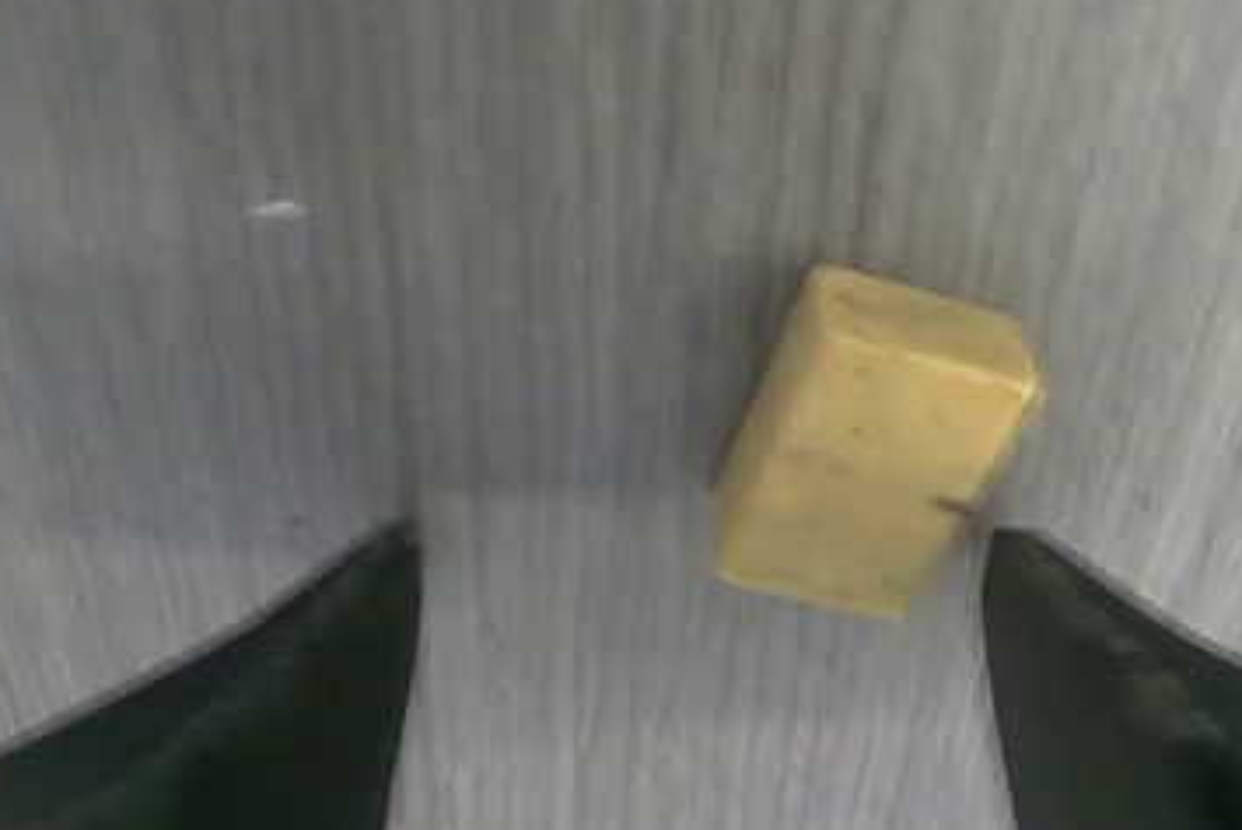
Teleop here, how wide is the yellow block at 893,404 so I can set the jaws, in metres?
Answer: 0.024 metres
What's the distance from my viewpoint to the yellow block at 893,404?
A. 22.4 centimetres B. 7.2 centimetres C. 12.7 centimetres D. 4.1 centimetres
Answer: C. 12.7 centimetres
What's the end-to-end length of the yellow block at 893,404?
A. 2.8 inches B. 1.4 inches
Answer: B. 1.4 inches
